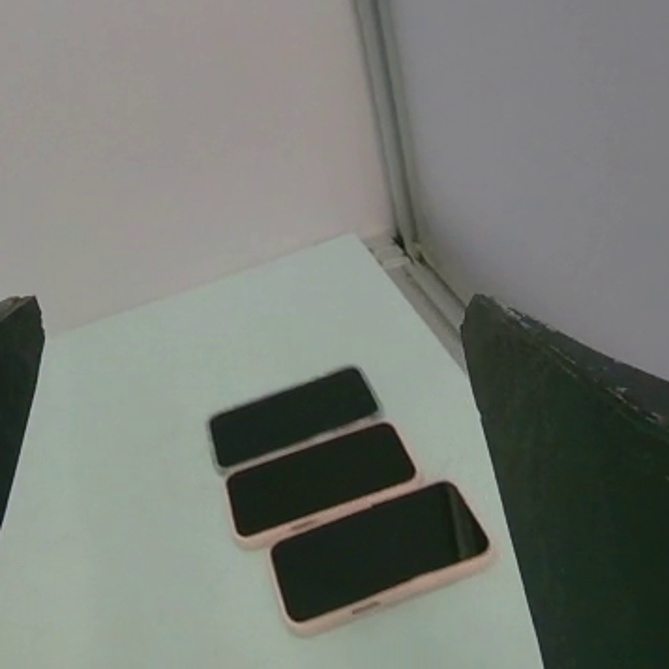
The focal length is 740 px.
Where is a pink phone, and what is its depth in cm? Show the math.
Pixel: (416, 542)
Endpoints: (277, 594), (474, 520)
Size in the image = √((474 − 277)² + (594 − 520)²) = 210 px
Actual size ≈ 14.5 cm
Depth = focal length × actual size / size in the image = 740 × 14.5 / 210 = 51.1 cm
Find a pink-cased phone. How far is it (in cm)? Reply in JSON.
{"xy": [325, 516], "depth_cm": 54.1}
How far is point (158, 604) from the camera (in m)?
0.523
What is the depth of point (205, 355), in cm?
75.5
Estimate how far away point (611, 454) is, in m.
0.089
